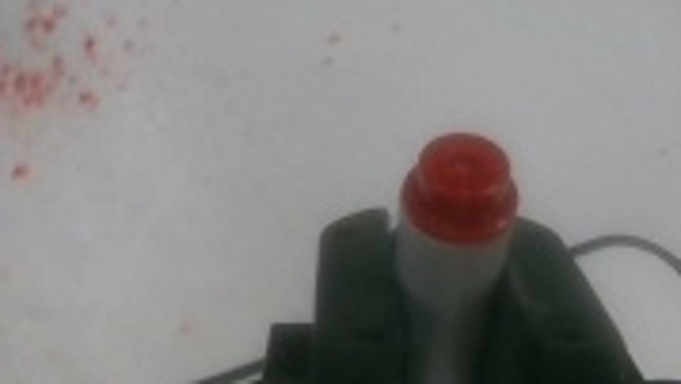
the red marker at (435, 374) or point (5, 195) in front: The red marker at (435, 374)
shallower of point (260, 230) and point (561, 123): Point (260, 230)
spatial distance point (458, 66) to the red marker at (435, 374): 7.7 in
point (450, 332) depth from viewpoint: 3.6 in
depth of point (454, 271): 3.4 in
